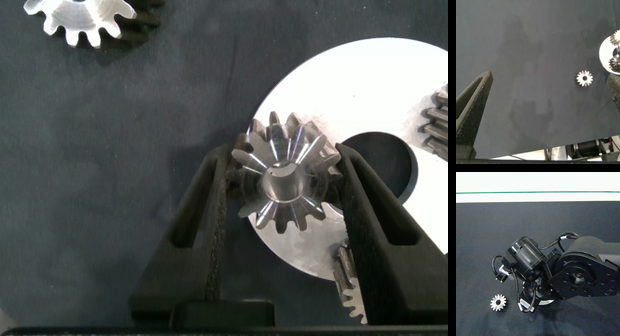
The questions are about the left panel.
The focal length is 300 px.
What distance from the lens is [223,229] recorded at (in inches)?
4.05

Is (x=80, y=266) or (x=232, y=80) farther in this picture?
(x=80, y=266)

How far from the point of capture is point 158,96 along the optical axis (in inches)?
6.44

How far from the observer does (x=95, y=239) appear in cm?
20.1

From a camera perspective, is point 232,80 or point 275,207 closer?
point 275,207

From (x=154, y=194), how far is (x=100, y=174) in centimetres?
3.3

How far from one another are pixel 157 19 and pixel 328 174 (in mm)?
107

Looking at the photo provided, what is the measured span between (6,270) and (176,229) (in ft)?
0.646

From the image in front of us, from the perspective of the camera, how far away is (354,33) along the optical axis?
13.8 cm

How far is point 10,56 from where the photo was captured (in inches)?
6.57

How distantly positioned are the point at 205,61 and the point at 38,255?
0.552 feet

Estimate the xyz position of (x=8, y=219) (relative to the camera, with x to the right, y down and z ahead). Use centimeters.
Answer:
(-13.5, 3.3, 20.4)

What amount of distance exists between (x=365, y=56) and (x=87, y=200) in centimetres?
17.3

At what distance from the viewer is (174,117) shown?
16.6cm

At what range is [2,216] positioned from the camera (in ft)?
0.668

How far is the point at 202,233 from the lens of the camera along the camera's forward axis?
0.296ft

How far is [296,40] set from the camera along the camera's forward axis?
0.472ft

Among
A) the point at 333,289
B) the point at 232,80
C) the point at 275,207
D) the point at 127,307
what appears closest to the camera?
the point at 275,207

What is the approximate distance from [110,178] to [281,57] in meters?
0.118

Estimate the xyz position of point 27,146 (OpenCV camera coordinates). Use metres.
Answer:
(-0.112, -0.012, 0.184)

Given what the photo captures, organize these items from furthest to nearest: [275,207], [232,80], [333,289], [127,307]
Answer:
1. [127,307]
2. [333,289]
3. [232,80]
4. [275,207]

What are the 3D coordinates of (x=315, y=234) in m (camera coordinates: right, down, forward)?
(0.051, 0.037, 0.166)

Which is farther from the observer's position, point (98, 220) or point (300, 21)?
point (98, 220)
